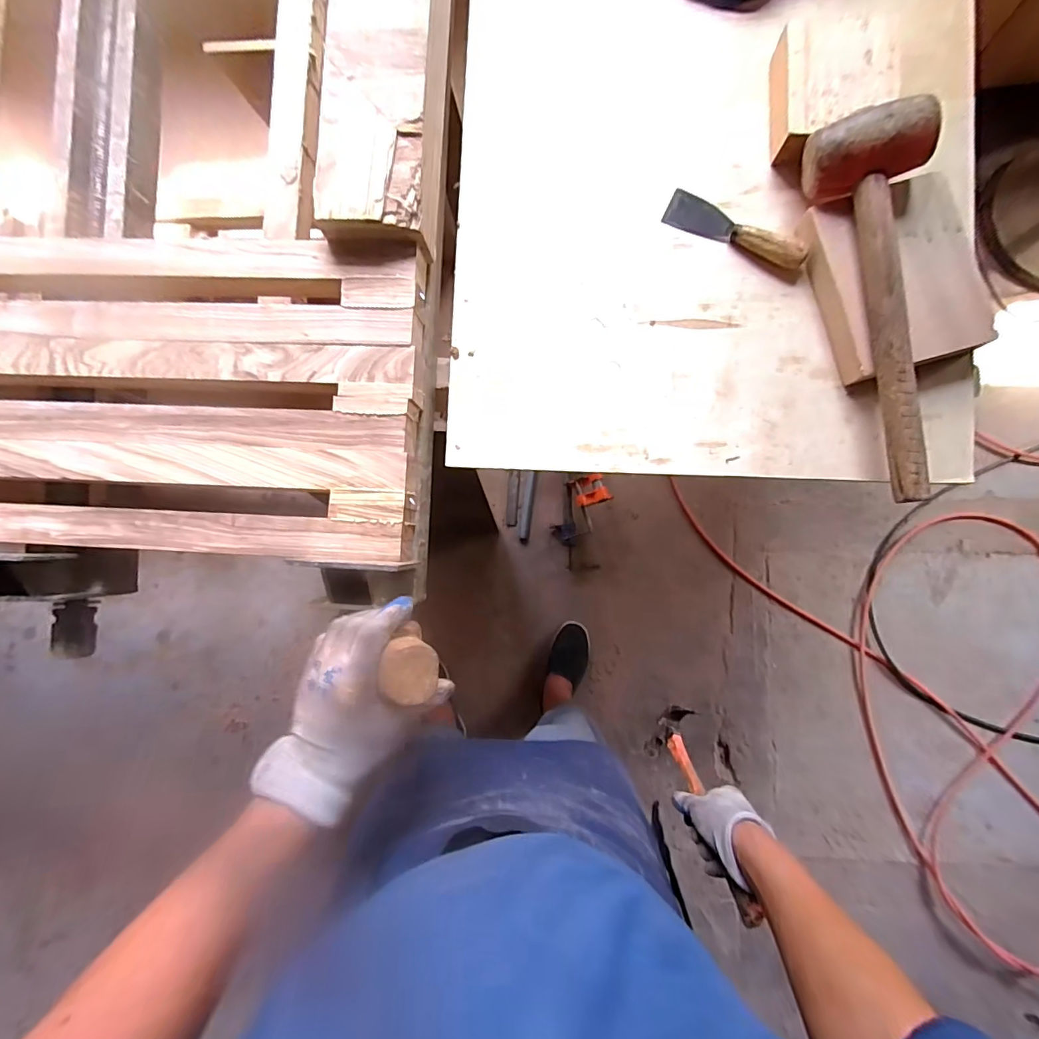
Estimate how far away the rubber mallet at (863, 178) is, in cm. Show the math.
Edges: (909, 97), (896, 501)
True size across the line of sight ≈ 41.7 cm
Apparent size = √((909 - 896)² + (501 - 97)²) = 404 px
Focal length ≈ 480 px
Depth = focal length × true size / apparent size = 480 × 41.7 / 404 = 49.5 cm
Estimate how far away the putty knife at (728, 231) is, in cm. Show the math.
Edges: (667, 204), (804, 264)
True size across the line of sight ≈ 17.6 cm
Apparent size = √((804 - 667)² + (264 - 204)²) = 150 px
Depth = focal length × true size / apparent size = 480 × 17.6 / 150 = 56.3 cm
